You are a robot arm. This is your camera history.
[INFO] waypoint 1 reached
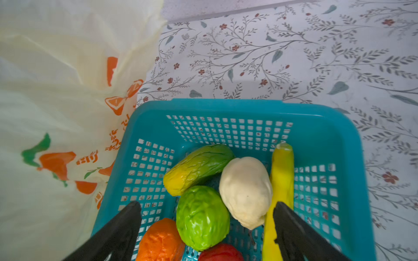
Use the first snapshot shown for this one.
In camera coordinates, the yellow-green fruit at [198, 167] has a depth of twenty-two centimetres.
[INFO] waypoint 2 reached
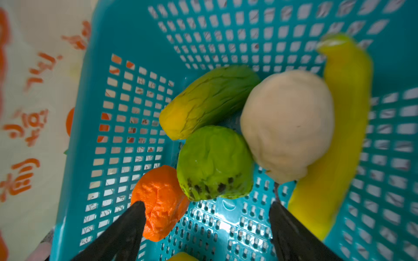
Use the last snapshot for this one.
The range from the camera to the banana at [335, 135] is eleven centimetres.
